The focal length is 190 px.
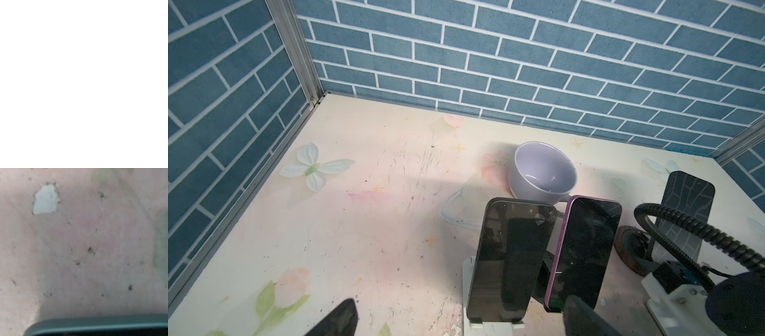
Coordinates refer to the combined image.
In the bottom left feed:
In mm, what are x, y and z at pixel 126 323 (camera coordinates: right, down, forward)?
(18, 28, 79)

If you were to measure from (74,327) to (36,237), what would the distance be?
39 mm

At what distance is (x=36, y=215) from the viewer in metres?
0.08

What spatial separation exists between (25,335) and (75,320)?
2.1 cm

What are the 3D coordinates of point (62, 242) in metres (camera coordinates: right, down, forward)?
(-0.008, -0.004, 0.081)

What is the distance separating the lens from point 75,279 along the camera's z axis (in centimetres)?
8.4

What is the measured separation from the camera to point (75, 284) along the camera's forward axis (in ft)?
0.28

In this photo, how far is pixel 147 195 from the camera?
72 mm

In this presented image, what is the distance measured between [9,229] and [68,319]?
44 millimetres

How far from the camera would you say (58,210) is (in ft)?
0.26

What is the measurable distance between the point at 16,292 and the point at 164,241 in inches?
2.65

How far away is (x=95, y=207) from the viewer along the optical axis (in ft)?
0.25

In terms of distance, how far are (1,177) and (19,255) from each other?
0.03 m

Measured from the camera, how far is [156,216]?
0.07 m

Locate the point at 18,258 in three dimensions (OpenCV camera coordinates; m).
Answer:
(-0.027, 0.003, 0.085)

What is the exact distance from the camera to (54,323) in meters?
0.09

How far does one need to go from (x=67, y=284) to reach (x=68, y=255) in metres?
0.01

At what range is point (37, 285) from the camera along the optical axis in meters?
0.09
